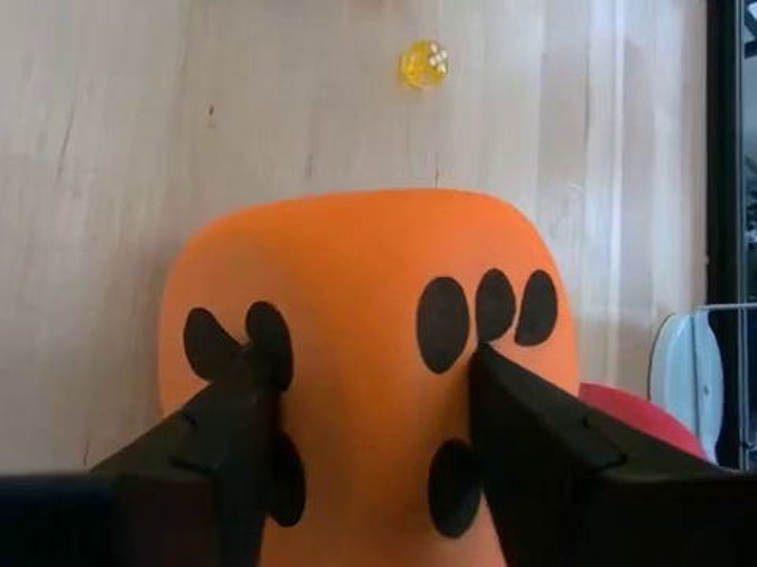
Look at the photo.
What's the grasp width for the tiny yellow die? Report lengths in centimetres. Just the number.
1.9
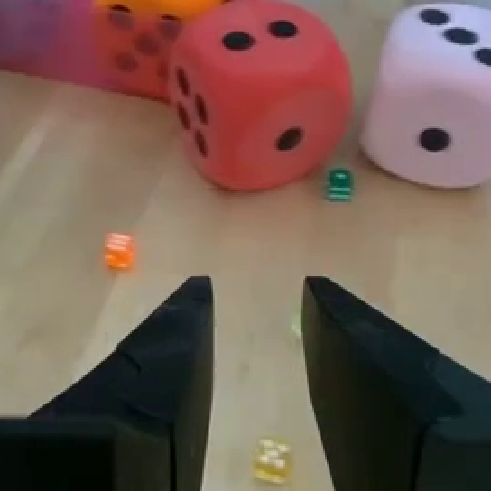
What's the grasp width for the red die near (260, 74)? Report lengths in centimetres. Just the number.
10.2
